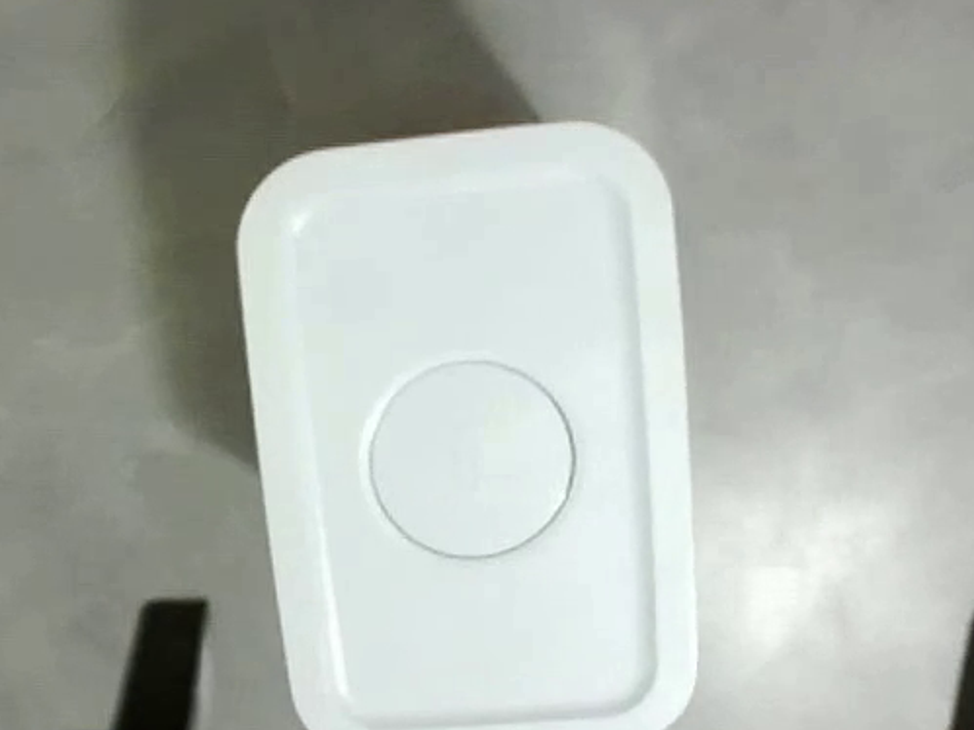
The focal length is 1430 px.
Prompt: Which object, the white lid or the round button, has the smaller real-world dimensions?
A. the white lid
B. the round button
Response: B

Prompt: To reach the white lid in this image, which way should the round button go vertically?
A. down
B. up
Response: B

